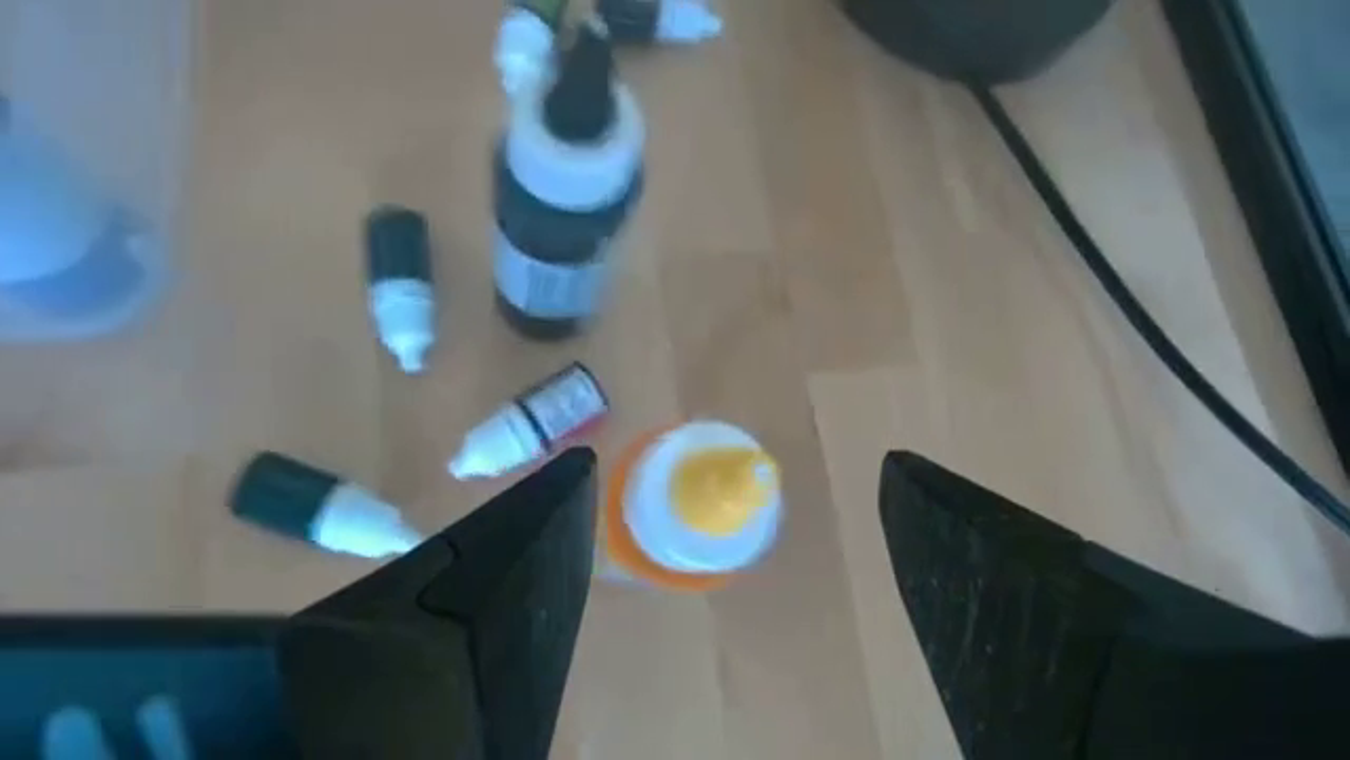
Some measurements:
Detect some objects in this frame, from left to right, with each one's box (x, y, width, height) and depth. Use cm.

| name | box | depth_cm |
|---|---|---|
| clear plastic container | [0, 0, 192, 342] | 20.8 |
| small white dropper bottle | [230, 452, 194, 107] | 17.6 |
| small white dropper bottle | [367, 207, 68, 167] | 19.9 |
| small white dropper bottle | [447, 363, 163, 116] | 20.1 |
| dark bottle | [494, 19, 151, 321] | 13.9 |
| bottle with yellow cap | [597, 420, 186, 171] | 11.6 |

